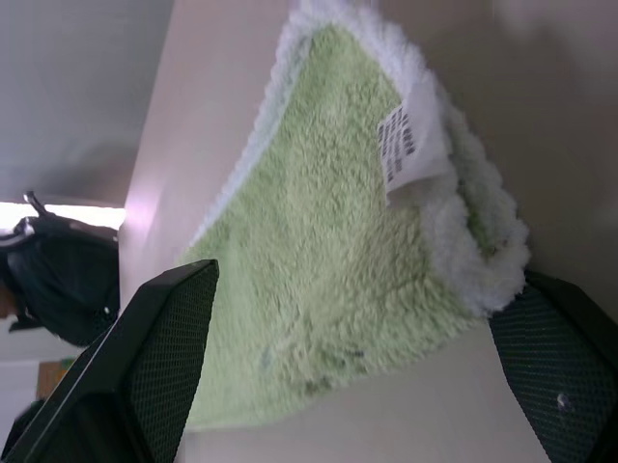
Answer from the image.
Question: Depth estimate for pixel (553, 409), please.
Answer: 70 millimeters

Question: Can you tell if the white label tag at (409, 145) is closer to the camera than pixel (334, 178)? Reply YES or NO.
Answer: YES

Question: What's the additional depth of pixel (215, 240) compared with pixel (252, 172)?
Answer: 35 millimeters

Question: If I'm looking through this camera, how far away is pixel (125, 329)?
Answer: 64 millimeters

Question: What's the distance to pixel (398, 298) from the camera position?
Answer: 82 millimeters

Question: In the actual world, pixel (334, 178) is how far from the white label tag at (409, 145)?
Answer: 40 millimeters

